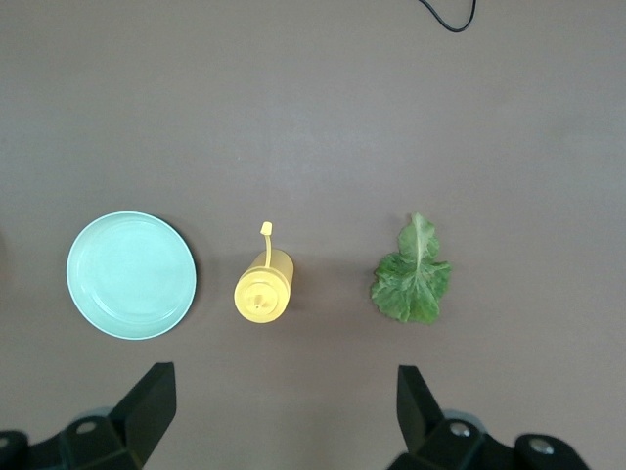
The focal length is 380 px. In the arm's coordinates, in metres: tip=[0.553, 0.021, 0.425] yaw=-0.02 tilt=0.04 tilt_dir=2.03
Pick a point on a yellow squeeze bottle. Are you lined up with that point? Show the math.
Yellow squeeze bottle: pixel (264, 288)
Spot straight below the gripper: (310, 252)
Gap right in the picture: about -0.049 m
Gap up in the picture: about -0.019 m
Picture right, in the arm's axes = (cos(yaw), sin(yaw)) = (cos(-0.02), sin(-0.02)) = (1.000, -0.020)
Picture up, in the arm's axes = (-sin(yaw), cos(yaw)) = (0.020, 1.000)
Move = gap right * picture right + gap up * picture up = -0.049 * (1.000, -0.020) + (-0.019) * (0.020, 1.000) = (-0.049, -0.018) m
Goal = tip + move = (0.553, 0.021) + (-0.049, -0.018) = (0.504, 0.003) m
Distance to move = sqrt((-0.049)^2 + (-0.018)^2) = 0.052 m
Lined up (within 0.02 m)? 0.052 >= 0.02, so no
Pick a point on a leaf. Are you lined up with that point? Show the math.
Leaf: pixel (409, 286)
Spot straight below the gripper: (310, 252)
Gap right in the picture: about 0.150 m
Gap up in the picture: about -0.052 m
Picture right, in the arm's axes = (cos(yaw), sin(yaw)) = (cos(-0.02), sin(-0.02)) = (1.000, -0.020)
Picture up, in the arm's axes = (-sin(yaw), cos(yaw)) = (0.020, 1.000)
Move = gap right * picture right + gap up * picture up = 0.150 * (1.000, -0.020) + (-0.052) * (0.020, 1.000) = (0.149, -0.055) m
Goal = tip + move = (0.553, 0.021) + (0.149, -0.055) = (0.702, -0.034) m
Distance to move = sqrt(0.149^2 + (-0.055)^2) = 0.159 m
Lined up (within 0.02 m)? 0.159 >= 0.02, so no
